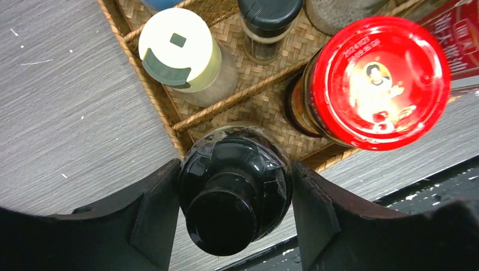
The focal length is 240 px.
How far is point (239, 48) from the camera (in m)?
0.253
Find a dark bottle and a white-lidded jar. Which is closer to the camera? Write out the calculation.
Dark bottle: pixel (235, 186), depth: about 9.6 cm
White-lidded jar: pixel (188, 62), depth: about 14.8 cm
Depths: 9.6 < 14.8
Closer: dark bottle
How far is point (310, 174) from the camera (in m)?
0.117
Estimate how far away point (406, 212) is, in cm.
26.1
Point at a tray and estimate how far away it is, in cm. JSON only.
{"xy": [253, 105], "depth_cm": 25.5}
